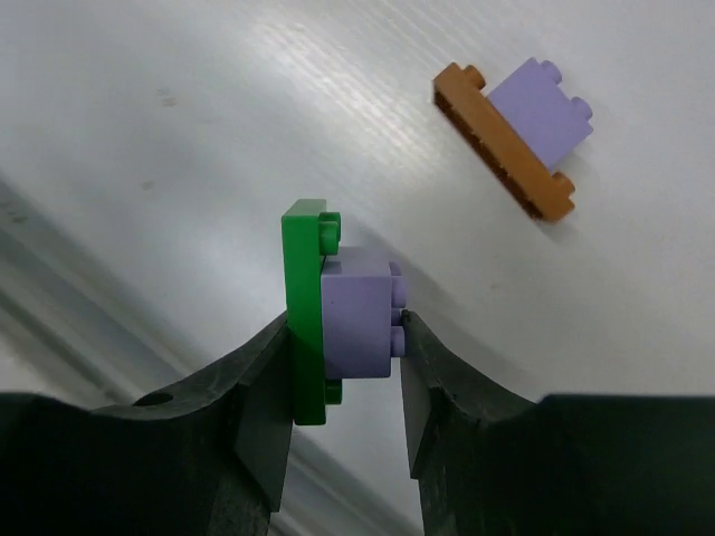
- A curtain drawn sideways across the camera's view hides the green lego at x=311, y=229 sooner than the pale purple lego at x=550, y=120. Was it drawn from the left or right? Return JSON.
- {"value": "left"}
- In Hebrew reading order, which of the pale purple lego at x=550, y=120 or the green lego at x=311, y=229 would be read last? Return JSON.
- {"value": "the green lego"}
